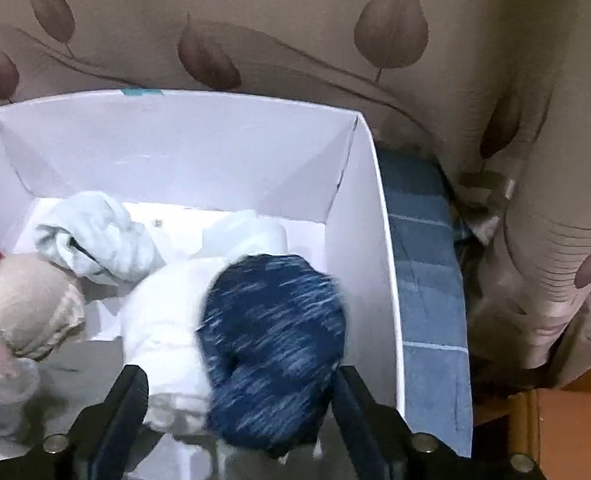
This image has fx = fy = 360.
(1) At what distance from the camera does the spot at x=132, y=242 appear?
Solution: 210 millimeters.
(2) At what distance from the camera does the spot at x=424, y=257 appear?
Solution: 301 millimeters.
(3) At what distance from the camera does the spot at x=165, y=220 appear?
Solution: 285 millimeters.
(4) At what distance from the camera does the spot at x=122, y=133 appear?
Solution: 237 millimeters.
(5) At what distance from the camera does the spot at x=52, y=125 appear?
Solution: 224 millimeters.
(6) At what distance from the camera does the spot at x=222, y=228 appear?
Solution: 225 millimeters.
